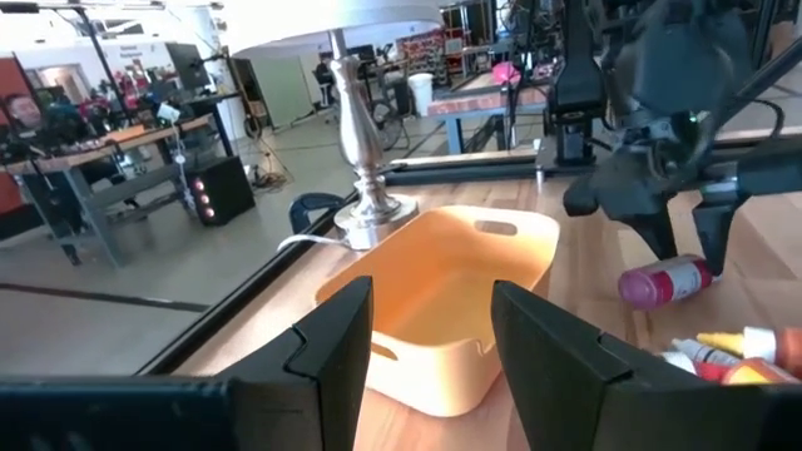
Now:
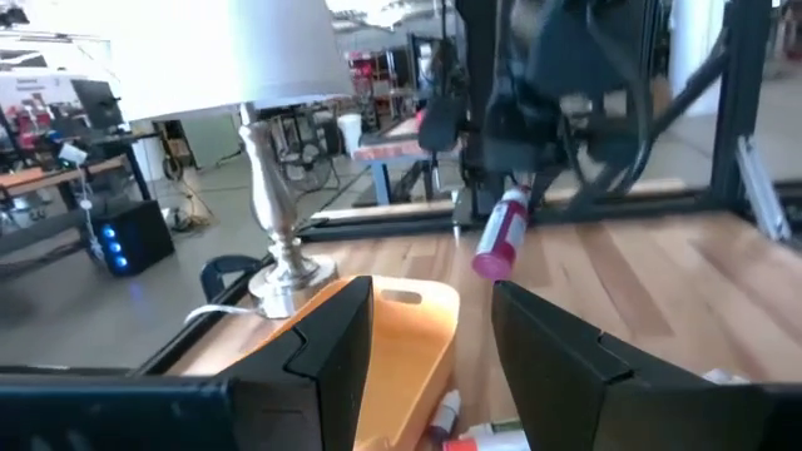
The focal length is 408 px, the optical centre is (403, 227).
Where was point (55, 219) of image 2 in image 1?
[155, 173]
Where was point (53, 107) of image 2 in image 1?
[149, 71]
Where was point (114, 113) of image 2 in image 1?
[202, 74]
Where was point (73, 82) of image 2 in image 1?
[167, 45]
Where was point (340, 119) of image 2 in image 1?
[410, 79]
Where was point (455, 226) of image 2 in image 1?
[538, 171]
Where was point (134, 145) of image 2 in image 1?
[219, 105]
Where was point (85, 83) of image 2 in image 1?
[177, 46]
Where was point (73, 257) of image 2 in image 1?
[170, 207]
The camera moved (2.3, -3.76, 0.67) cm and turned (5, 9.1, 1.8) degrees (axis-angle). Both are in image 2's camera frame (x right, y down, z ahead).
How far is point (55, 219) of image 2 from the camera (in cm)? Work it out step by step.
In image 1: (155, 173)
Lens distortion: small
Without the rotation = (155, 173) rotated by (-5, -9.1, -1.8) degrees = (57, 214)
Parallax in y = 214 - 219 = -5 px, too small to triangulate
Depth by eye: about 277.7 cm
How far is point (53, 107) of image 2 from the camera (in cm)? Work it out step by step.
In image 1: (149, 71)
Lens distortion: small
Without the rotation = (149, 71) rotated by (-5, -9.1, -1.8) degrees = (53, 104)
Parallax in y = 104 - 107 = -3 px, too small to triangulate
Depth by eye: about 336.4 cm
